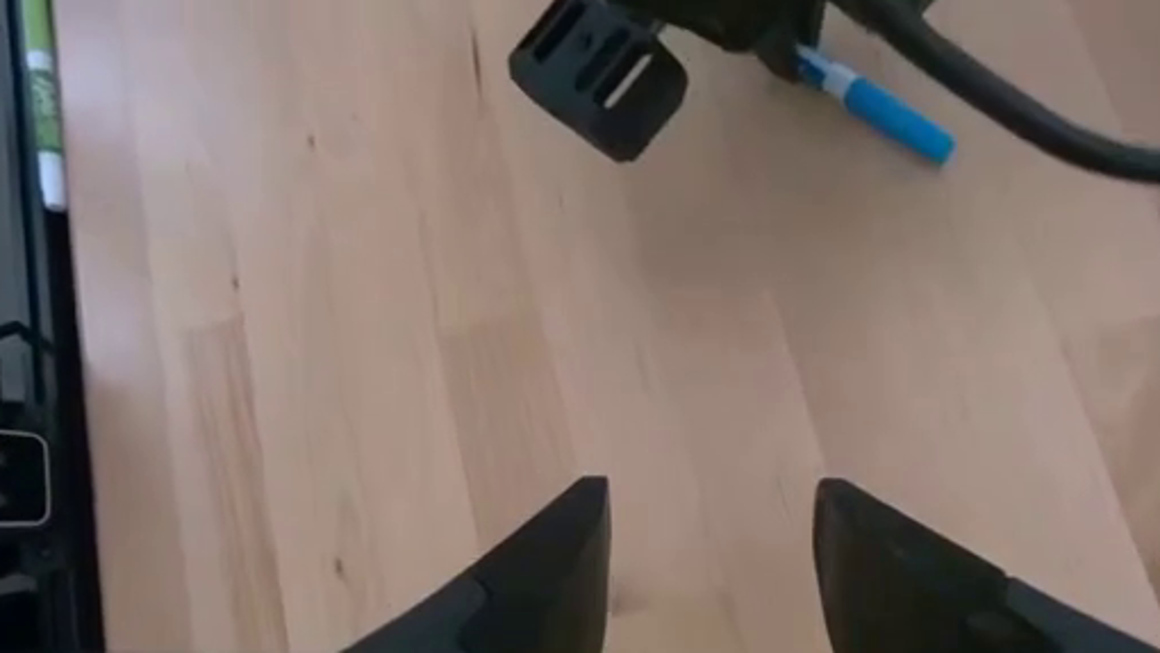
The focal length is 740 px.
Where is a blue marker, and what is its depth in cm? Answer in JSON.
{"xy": [872, 105], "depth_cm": 29.1}
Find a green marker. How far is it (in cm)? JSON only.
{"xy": [39, 42], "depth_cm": 39.1}
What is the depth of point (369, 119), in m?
0.343
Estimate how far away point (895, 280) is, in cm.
28.2
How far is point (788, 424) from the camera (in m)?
0.282
